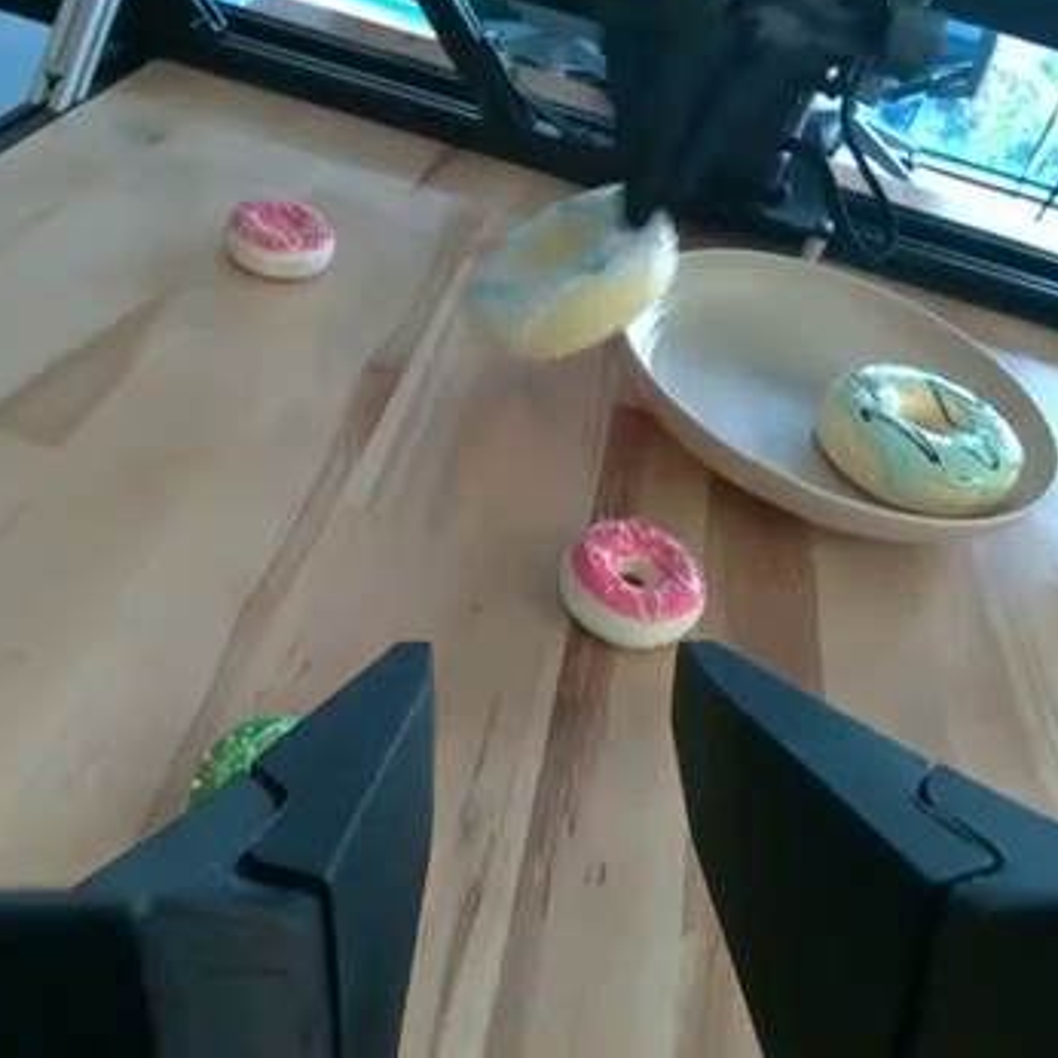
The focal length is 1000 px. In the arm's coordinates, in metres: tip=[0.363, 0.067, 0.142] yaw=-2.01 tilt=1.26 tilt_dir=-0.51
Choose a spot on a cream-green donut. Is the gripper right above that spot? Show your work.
Cream-green donut: pixel (921, 441)
Where the gripper would land: below the image
Offset right in the image ~ 0.188 m
Offset up in the image ~ 0.249 m
Image right, in the arm's axes = (cos(yaw), sin(yaw)) = (cos(-2.01), sin(-2.01)) = (-0.425, -0.905)
Image up, in the arm's axes = (-sin(yaw), cos(yaw)) = (0.905, -0.425)
Move = offset right * image right + offset up * image up = 0.188 * (-0.425, -0.905) + 0.249 * (0.905, -0.425) = (0.145, -0.276) m
Goal = tip + move = (0.363, 0.067) + (0.145, -0.276) = (0.508, -0.209) m
Distance to move = sqrt(0.145**2 + (-0.276)**2) = 0.312 m
Lined up (within 0.02 m)? 0.312 >= 0.02, so no
